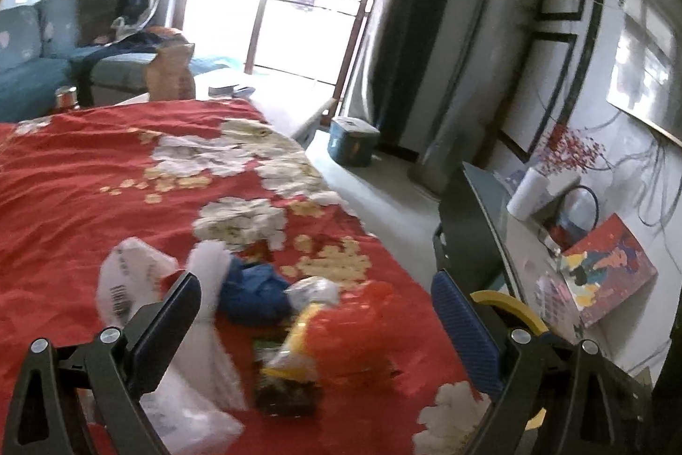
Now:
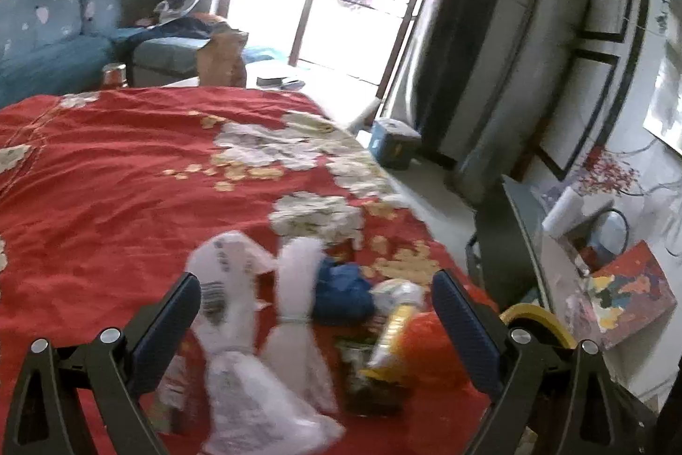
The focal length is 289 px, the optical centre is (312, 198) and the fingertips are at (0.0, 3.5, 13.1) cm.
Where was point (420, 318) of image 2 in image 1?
[318, 316]
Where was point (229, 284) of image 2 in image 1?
[131, 288]
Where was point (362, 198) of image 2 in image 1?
[287, 198]
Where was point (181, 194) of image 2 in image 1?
[114, 209]
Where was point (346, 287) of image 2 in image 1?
[256, 287]
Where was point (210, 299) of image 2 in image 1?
[117, 301]
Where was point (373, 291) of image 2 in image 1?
[288, 291]
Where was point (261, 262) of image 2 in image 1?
[163, 266]
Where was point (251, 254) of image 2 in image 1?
[152, 258]
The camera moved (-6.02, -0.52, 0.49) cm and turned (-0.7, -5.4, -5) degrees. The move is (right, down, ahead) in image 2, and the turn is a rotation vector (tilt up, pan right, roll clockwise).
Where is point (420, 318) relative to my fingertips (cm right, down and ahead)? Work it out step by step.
Match in image 1: (318, 316)
Lens distortion: too large to triangulate
Depth by eye: about 17.6 cm
Right of the camera: about 7.4 cm
Down from the camera: about 8.2 cm
Offset = (right, down, depth) - fingertips = (7.4, 8.2, 17.6) - (0.0, 3.5, 13.1) = (7.4, 4.7, 4.5) cm
If I closed now, would that point be between the fingertips? no
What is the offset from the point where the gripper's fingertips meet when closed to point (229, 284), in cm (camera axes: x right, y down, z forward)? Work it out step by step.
Match in image 1: (131, 288)
Lens distortion: too large to triangulate
Depth by eye: about 16.8 cm
Right of the camera: about -5.1 cm
Down from the camera: about 5.3 cm
Offset = (right, down, depth) - fingertips = (-5.1, 5.3, 16.8) - (0.0, 3.5, 13.1) = (-5.1, 1.8, 3.7) cm
If I closed now, would that point be between the fingertips? no
